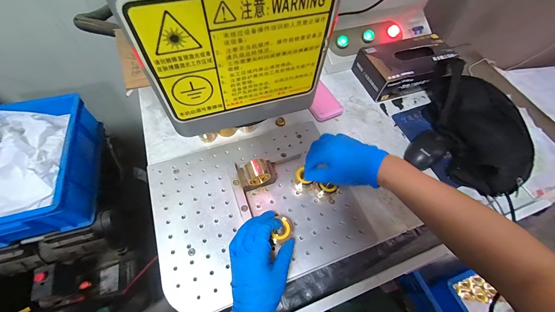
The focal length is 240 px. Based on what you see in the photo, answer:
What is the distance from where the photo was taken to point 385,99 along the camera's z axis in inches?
22.09

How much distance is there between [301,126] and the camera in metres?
0.515

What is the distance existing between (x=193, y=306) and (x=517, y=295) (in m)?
0.408

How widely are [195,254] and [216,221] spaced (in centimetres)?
5.8

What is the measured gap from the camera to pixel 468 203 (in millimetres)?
294

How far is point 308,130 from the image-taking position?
50.7 centimetres

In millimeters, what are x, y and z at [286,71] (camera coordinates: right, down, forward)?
(5, -48, 136)

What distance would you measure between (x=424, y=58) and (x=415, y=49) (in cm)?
3.3

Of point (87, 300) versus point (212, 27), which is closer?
point (212, 27)

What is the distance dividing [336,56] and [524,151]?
0.422 meters

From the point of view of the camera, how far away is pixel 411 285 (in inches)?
23.62

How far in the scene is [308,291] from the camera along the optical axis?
1.363 ft

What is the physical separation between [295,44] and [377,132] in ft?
1.502

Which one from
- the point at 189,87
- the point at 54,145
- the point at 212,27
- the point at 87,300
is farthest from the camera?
the point at 87,300

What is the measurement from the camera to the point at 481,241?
28.7 centimetres

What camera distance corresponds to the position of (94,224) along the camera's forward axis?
581 mm

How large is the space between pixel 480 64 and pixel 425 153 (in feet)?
2.003

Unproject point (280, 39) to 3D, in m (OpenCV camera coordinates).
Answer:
(0.001, -0.056, 0.117)

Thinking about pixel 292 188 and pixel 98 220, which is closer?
pixel 292 188

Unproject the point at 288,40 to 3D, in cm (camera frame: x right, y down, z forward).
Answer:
(0.6, -5.7, 11.8)

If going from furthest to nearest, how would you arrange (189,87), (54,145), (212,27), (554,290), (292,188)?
(54,145), (292,188), (554,290), (189,87), (212,27)

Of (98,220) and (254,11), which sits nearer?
(254,11)

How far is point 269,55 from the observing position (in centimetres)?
12.2
